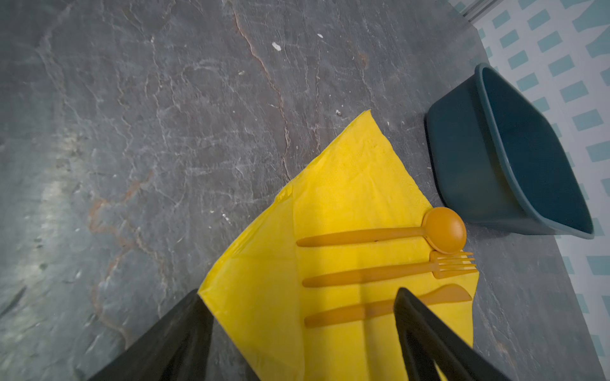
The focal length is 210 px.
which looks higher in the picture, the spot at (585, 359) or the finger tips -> the finger tips
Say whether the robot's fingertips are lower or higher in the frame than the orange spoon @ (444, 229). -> lower
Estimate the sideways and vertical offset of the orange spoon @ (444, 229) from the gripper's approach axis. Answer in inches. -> right 5.3 inches / down 1.5 inches
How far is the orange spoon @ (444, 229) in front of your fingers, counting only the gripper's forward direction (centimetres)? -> 9.4 centimetres
